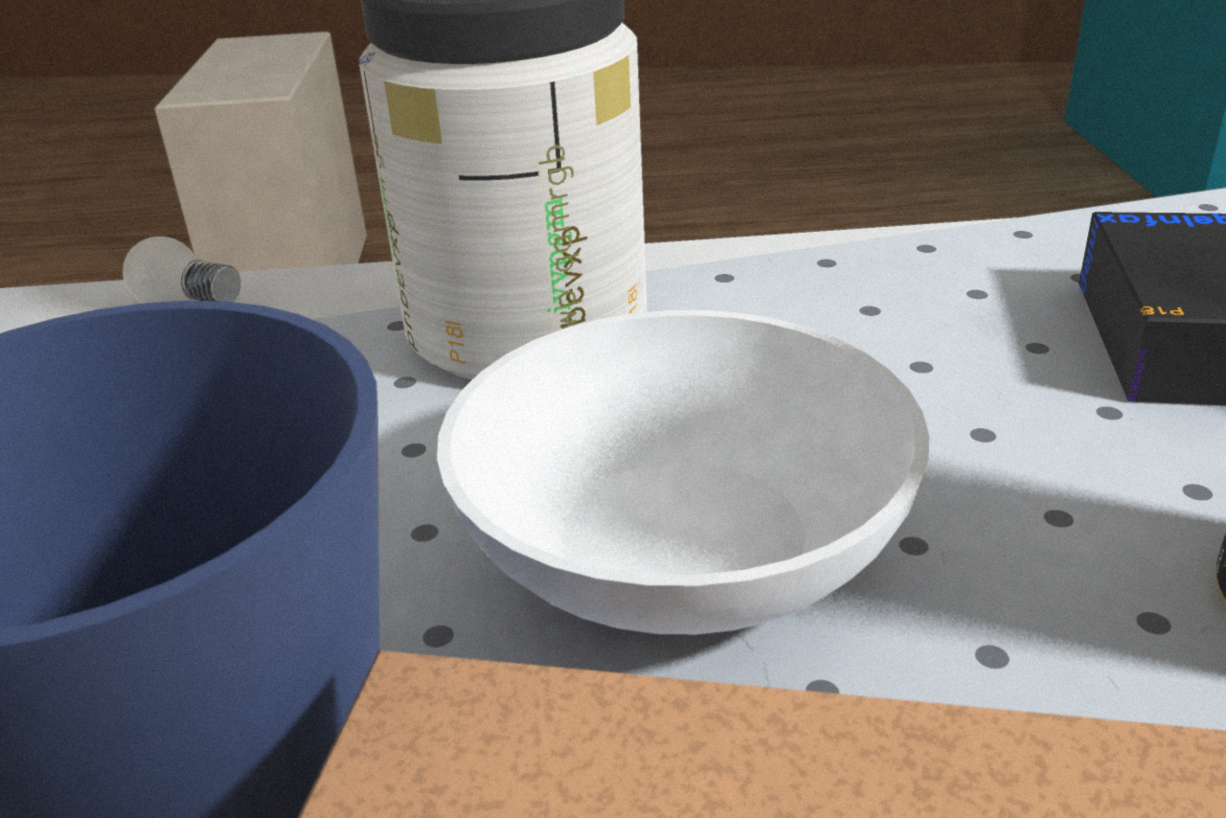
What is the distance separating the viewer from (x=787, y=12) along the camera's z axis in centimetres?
291.0

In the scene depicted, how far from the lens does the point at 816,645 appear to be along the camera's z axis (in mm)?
245

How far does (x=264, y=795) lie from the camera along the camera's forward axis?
0.171m

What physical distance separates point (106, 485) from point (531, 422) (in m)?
0.107

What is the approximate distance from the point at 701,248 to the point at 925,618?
7.99 inches

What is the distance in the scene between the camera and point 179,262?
1.261 feet

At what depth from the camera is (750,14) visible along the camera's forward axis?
2.924 m

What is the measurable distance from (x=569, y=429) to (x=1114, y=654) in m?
0.138

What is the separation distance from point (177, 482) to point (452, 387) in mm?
133

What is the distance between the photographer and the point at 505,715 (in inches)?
6.09

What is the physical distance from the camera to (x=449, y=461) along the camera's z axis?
249 mm

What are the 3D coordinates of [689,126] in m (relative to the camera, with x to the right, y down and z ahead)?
(0.176, -0.651, 2.617)

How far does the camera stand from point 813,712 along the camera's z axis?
0.152 meters

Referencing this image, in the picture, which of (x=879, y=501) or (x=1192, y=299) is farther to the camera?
(x=1192, y=299)

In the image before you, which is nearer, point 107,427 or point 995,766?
point 995,766

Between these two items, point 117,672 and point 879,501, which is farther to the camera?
point 879,501

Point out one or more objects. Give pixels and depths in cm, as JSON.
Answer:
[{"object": "bowl", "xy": [683, 467], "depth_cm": 29.6}]

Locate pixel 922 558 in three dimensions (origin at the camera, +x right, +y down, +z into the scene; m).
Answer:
(0.073, 0.035, 0.267)
